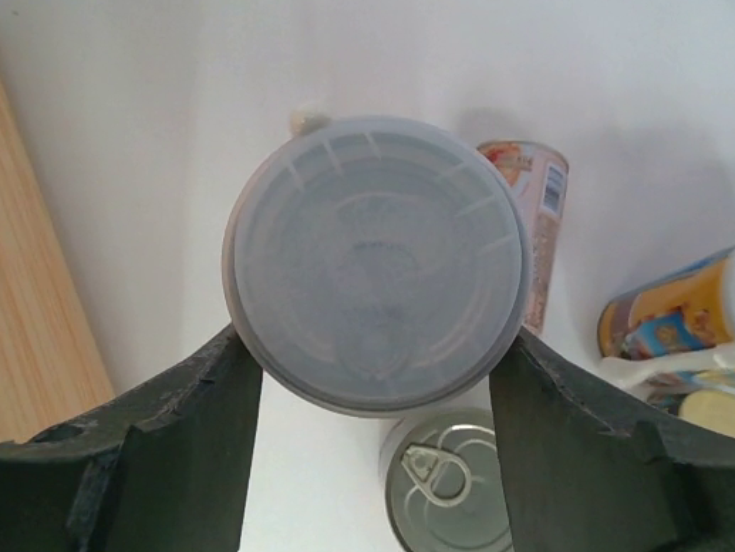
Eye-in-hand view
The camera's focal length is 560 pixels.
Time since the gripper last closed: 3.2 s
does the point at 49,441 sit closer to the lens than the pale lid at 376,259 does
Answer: yes
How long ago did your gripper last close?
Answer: My gripper last closed 3.2 seconds ago.
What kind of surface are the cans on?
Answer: A plain white surface.
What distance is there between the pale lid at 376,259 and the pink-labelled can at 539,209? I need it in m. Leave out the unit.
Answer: 0.232
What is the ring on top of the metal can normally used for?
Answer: It is pulled to open the can.
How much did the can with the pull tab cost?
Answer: Can't tell from the photo.
